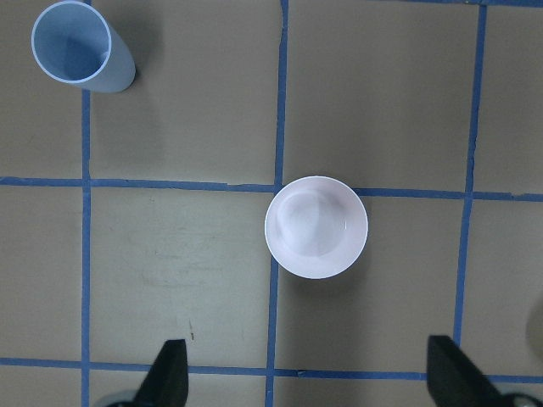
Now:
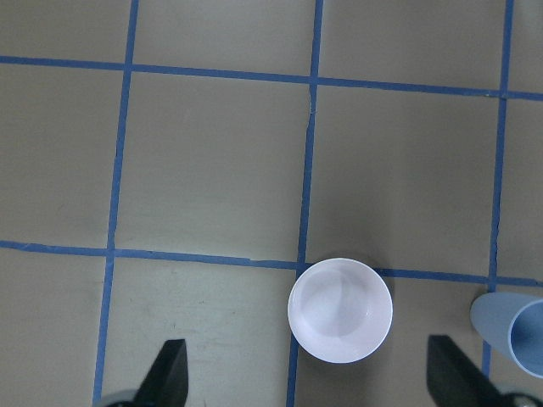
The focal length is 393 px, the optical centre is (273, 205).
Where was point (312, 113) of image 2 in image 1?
[284, 29]
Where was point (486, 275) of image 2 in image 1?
[462, 190]
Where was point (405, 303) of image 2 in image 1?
[382, 222]
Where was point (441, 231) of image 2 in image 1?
[418, 149]
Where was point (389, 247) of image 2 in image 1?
[366, 166]
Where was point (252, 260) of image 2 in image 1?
[229, 185]
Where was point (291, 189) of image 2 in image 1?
[265, 111]
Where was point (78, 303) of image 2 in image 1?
[59, 234]
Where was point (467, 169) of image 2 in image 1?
[445, 83]
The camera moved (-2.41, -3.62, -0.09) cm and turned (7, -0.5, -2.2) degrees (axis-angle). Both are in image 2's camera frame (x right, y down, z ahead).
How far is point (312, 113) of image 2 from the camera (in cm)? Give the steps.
Match in image 1: (284, 29)
Lens distortion: small
With the camera's turn undone = (284, 29) rotated by (-7, 0.5, 2.2) degrees = (292, 84)
Parallax in y = 84 - 113 = -29 px
Pixels from centre = 84 - 205 = -121 px
Depth = (focal length * move down - pixels from centre * move ahead) / parallax = (393 * (-3.62) - (-121) * (-0.09)) / (-29) = (-1422.66 - 10.89) / (-29) = -1433.55 / (-29) = 49.4 cm
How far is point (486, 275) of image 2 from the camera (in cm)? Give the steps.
Match in image 1: (462, 190)
Lens distortion: small
With the camera's turn undone = (462, 190) rotated by (-7, 0.5, 2.2) degrees = (467, 246)
Parallax in y = 246 - 275 = -29 px
Pixels from centre = 246 - 205 = 41 px
Depth = (focal length * move down - pixels from centre * move ahead) / parallax = (393 * (-3.62) - 41 * (-0.09)) / (-29) = (-1422.66 - (-3.69)) / (-29) = -1418.97 / (-29) = 48.9 cm
